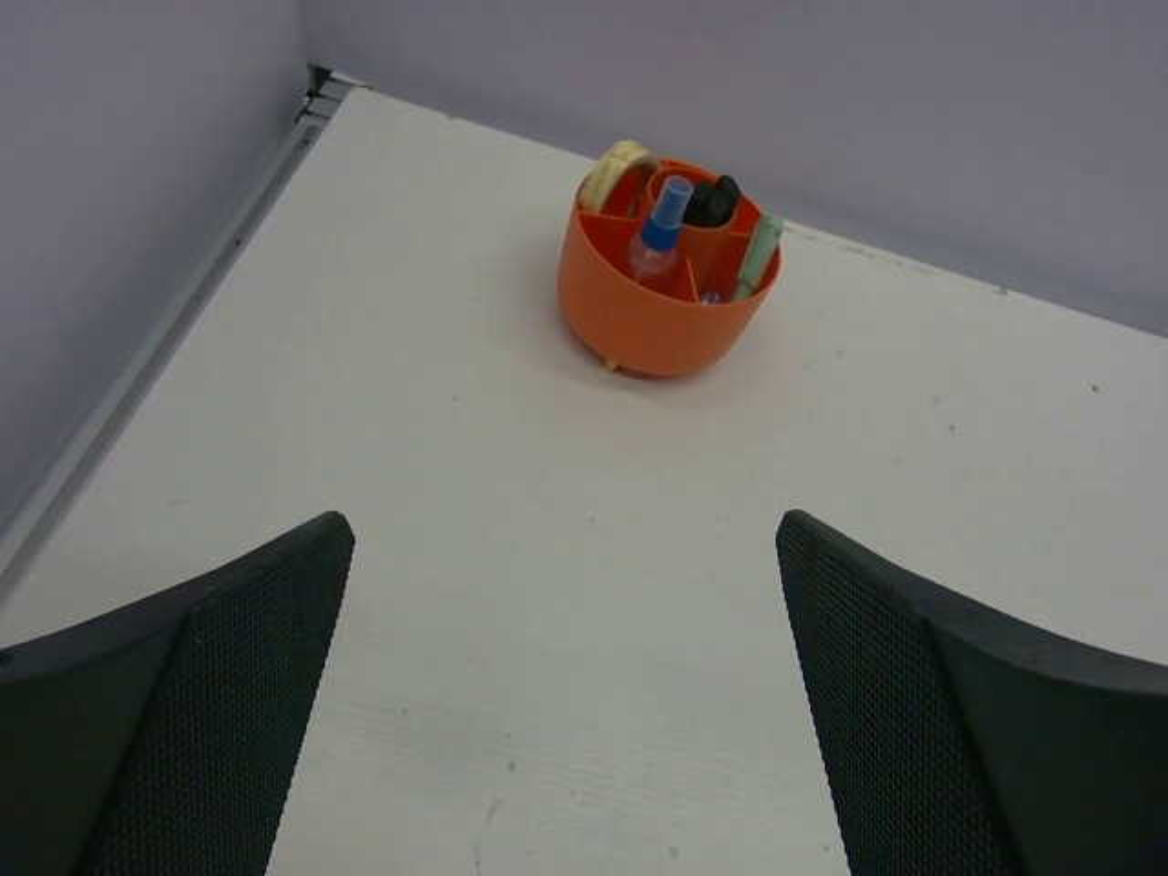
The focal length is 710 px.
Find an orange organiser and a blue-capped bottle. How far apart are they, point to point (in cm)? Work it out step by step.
Orange organiser: pixel (659, 333), depth ~ 47.0 cm
Blue-capped bottle: pixel (654, 245), depth ~ 42.6 cm
Difference in the image plane ~ 4.6 cm
Depth difference = 47.0 - 42.6 = 4.4 cm
Straight-line distance = sqrt(difference in the image plane**2 + depth difference**2) = sqrt(4.6**2 + 4.4**2) = 6.4 cm
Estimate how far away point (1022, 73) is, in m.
0.572
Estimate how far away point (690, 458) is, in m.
0.497
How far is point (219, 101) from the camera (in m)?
0.519
